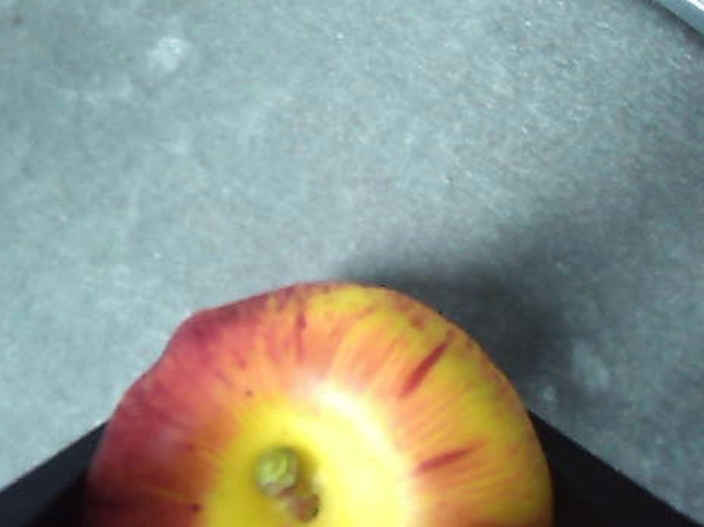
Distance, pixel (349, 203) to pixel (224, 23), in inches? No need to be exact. 2 inches
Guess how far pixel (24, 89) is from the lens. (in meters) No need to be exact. 0.16 meters
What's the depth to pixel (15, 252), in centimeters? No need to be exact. 15 centimeters
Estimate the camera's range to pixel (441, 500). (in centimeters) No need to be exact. 8 centimeters
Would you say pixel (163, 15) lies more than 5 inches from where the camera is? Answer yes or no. Yes
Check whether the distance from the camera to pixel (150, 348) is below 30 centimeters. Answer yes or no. Yes
